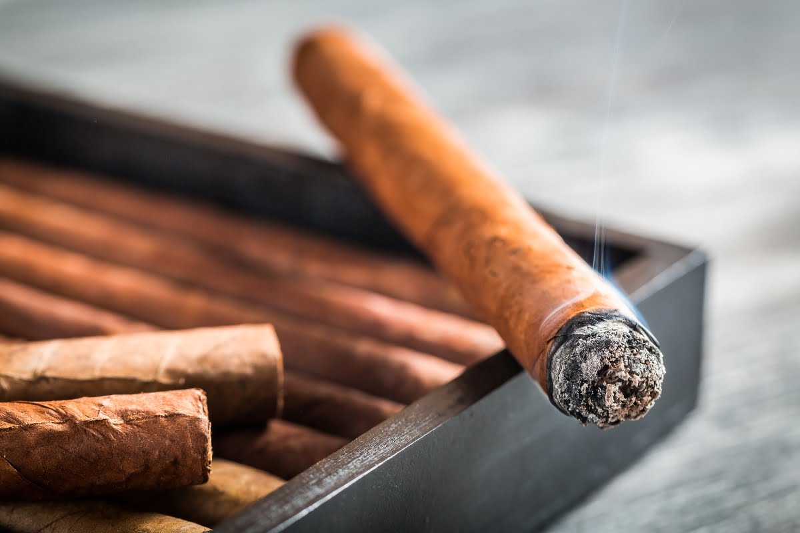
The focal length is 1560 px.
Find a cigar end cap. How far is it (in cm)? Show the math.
Pixel: (604, 369)
Edge pixels: (552, 344), (659, 395)
Size in pixels = √((659 − 552)² + (395 − 344)²) = 119 px
Physical size ≈ 1.9 cm
Distance from the camera = focal length × physical size ÷ size in pixels = 1560 × 1.9 ÷ 119 = 24.9 cm
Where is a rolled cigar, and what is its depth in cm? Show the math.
Pixel: (483, 236)
Edge pixels: (303, 38), (645, 412)
Size in pixels = √((645 − 303)² + (412 − 38)²) = 507 px
Physical size ≈ 9.5 cm
Distance from the camera = focal length × physical size ÷ size in pixels = 1560 × 9.5 ÷ 507 = 29.2 cm
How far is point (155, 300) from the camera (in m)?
0.338
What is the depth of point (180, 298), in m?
0.338
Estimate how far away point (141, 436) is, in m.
0.248
